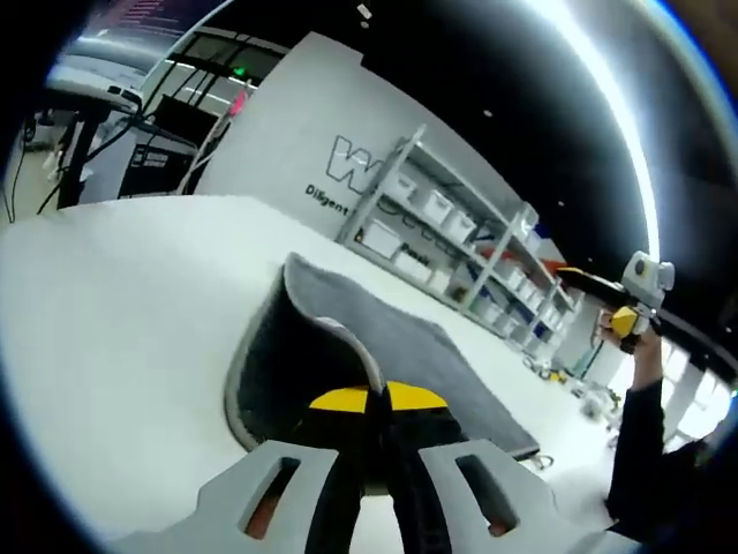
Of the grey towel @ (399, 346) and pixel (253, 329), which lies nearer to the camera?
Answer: Pixel (253, 329)
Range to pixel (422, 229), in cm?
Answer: 290 cm
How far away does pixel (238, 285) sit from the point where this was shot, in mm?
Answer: 233 mm
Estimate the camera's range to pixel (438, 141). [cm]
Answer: 259 cm
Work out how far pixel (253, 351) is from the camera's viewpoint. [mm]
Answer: 155 mm
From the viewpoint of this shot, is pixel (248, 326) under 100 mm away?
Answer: No
